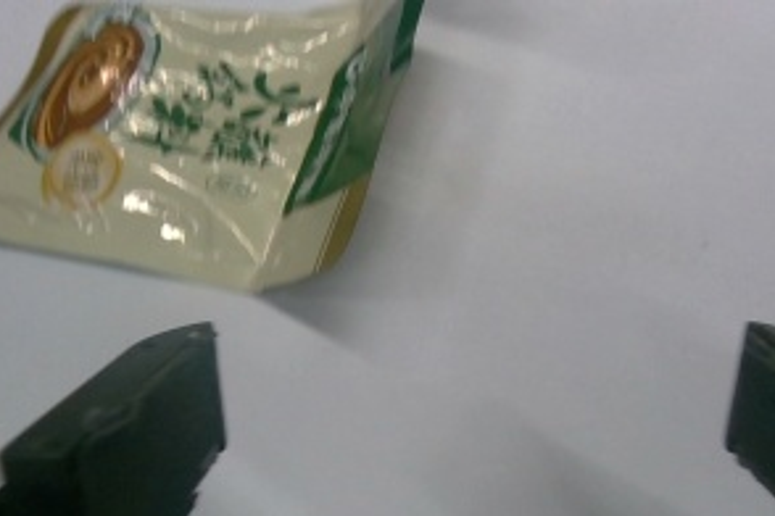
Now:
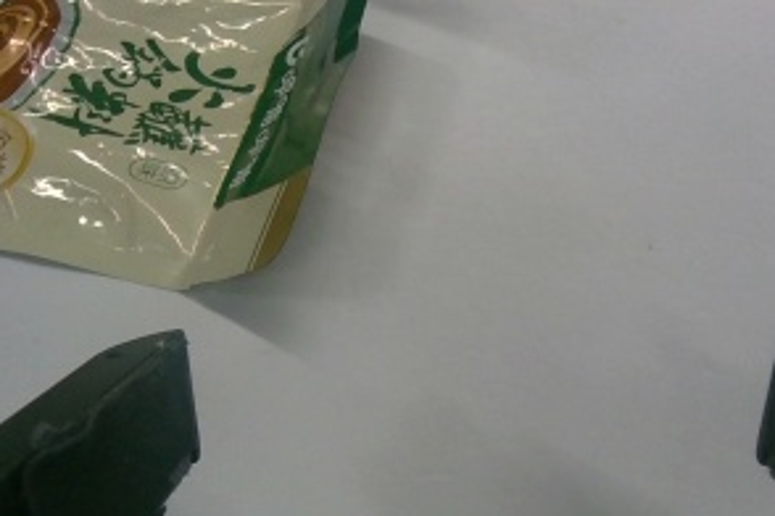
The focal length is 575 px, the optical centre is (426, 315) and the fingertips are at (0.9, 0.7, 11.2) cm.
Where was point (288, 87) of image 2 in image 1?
[348, 101]
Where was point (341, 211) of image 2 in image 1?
[399, 217]
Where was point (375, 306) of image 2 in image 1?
[431, 306]
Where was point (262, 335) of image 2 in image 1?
[326, 334]
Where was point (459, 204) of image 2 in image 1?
[512, 206]
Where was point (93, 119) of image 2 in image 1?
[173, 140]
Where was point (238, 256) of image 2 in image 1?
[305, 261]
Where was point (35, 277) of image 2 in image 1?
[124, 284]
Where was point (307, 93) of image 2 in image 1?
[366, 105]
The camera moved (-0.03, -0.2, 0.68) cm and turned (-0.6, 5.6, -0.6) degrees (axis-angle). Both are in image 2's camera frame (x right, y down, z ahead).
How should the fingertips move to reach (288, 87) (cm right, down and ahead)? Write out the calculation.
Match in image 1: (348, 101)
Lens distortion: small
Corrected for the turn = (348, 101) rotated by (0.6, -5.6, 0.6) degrees = (292, 89)
Shift in x = 292 - 288 = 4 px, too small to triangulate
Depth by eye ≈ 17.8 cm
Right of the camera = (x - centre x) · depth / focal length = (288 - 426) · 17.8 / 575 = -4.3 cm
Down from the camera = (y - centre y) · depth / focal length = (87 - 315) · 17.8 / 575 = -7.1 cm
From the fingertips = (right, down, depth) - fingertips = (-4.3, -7.1, 17.8) - (0.9, 0.7, 11.2) = (-5.2, -7.8, 6.6) cm
Between the fingers? no
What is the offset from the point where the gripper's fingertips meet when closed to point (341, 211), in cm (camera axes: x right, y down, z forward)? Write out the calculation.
Match in image 1: (399, 217)
Lens distortion: small
Corrected for the turn = (399, 217) rotated by (0.6, -5.6, 0.6) degrees = (343, 209)
Shift in x = 343 - 341 = 2 px, too small to triangulate
Depth by eye ≈ 17.1 cm
Right of the camera = (x - centre x) · depth / focal length = (341 - 426) · 17.1 / 575 = -2.5 cm
Down from the camera = (y - centre y) · depth / focal length = (211 - 315) · 17.1 / 575 = -3.1 cm
From the fingertips = (right, down, depth) - fingertips = (-2.5, -3.1, 17.1) - (0.9, 0.7, 11.2) = (-3.4, -3.8, 5.9) cm
Between the fingers? no
